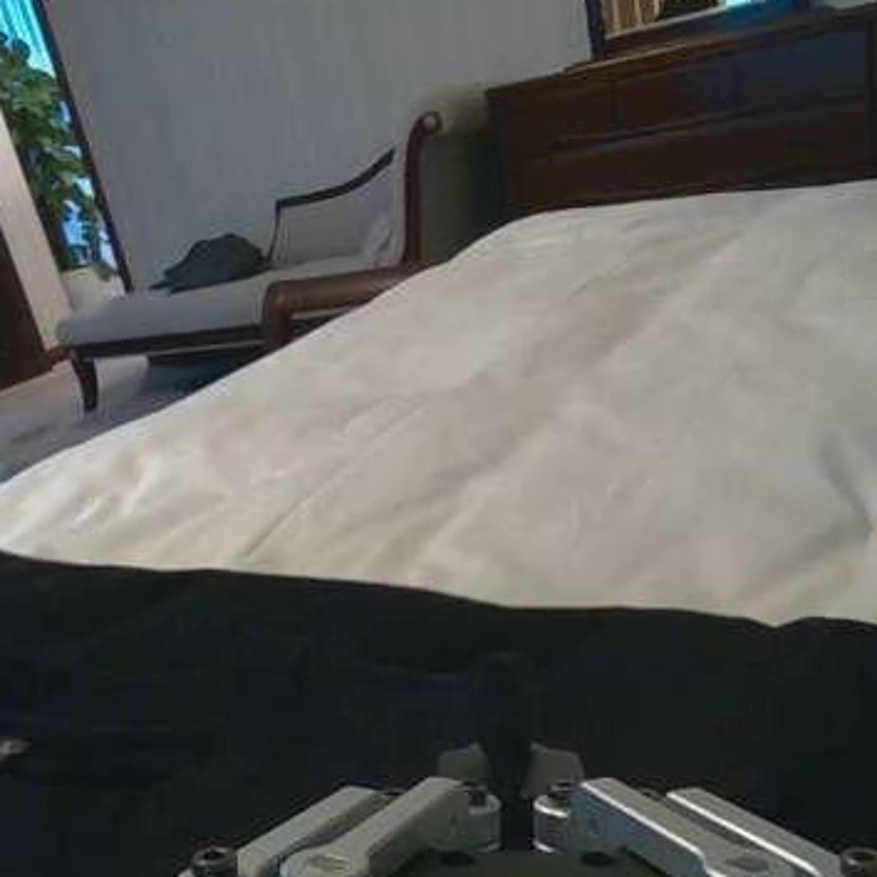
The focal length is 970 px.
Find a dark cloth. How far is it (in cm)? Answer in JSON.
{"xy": [224, 258], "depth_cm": 386.5}
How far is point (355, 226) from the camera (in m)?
3.745
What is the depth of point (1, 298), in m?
4.754
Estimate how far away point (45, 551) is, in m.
0.627
